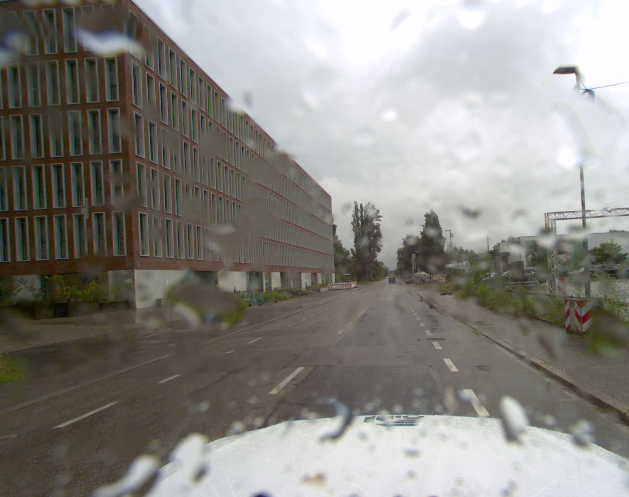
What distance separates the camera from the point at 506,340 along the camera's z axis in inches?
316

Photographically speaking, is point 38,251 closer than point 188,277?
Yes

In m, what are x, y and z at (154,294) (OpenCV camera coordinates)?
(-10.91, 3.33, 28.97)

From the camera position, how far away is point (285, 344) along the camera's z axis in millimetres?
10016

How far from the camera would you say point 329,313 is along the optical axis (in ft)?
64.2

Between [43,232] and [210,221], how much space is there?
11499 millimetres

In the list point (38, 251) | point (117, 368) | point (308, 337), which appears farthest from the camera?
point (38, 251)

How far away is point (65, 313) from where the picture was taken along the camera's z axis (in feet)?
76.8

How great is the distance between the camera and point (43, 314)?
74.9ft

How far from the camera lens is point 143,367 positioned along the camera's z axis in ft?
29.5

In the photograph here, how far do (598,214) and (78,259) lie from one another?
99.5 ft

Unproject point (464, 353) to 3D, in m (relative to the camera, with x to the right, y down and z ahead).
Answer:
(3.06, 2.11, 6.99)

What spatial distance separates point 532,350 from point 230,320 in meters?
14.6

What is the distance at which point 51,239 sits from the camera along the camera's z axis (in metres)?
29.0

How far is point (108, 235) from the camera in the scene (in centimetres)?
2795

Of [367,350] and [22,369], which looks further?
[22,369]

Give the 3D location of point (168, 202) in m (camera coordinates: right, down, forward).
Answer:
(-10.66, -3.35, 31.57)

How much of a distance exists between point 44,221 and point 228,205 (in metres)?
14.7

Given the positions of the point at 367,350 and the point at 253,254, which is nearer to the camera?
the point at 367,350

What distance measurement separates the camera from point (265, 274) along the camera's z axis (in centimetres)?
4837

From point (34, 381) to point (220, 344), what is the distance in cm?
407

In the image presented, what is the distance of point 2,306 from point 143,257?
7522 millimetres

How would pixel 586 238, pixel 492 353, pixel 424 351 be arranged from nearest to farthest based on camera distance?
1. pixel 492 353
2. pixel 424 351
3. pixel 586 238
